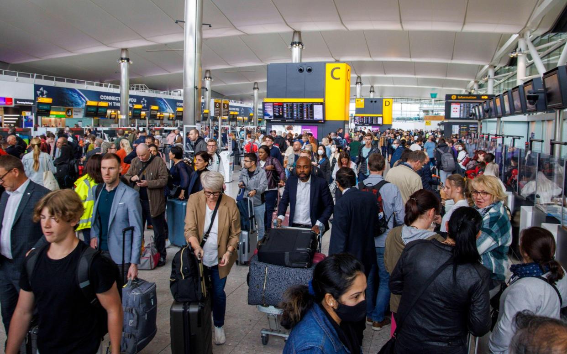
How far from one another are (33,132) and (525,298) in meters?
20.4

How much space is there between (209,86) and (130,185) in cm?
3905

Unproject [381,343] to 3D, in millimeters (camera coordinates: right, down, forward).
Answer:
(851, 1440, 3701)

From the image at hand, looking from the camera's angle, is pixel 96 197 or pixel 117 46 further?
pixel 117 46

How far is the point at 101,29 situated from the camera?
26438 millimetres

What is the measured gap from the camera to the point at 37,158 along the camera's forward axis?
707 centimetres

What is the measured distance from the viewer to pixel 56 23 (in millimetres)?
25703

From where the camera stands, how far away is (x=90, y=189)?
3816 millimetres

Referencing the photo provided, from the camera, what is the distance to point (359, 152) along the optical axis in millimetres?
10086

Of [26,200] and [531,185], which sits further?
[531,185]

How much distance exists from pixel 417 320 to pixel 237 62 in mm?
36844

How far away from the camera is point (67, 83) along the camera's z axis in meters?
30.4

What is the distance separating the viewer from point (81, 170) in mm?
10148

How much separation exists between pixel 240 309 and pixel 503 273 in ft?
8.04

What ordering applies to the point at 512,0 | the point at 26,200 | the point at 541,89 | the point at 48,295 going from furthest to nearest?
1. the point at 512,0
2. the point at 541,89
3. the point at 26,200
4. the point at 48,295

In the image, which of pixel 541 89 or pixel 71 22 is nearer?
pixel 541 89

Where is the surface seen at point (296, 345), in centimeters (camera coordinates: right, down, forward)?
(5, 63, 159)

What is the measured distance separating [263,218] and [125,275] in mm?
2397

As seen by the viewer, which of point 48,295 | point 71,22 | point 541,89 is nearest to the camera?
point 48,295

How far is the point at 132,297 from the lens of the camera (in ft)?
10.3

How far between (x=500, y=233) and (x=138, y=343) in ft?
8.74

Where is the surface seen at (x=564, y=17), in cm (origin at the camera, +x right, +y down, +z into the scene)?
(1158, -659, 1762)

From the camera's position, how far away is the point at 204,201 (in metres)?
3.53
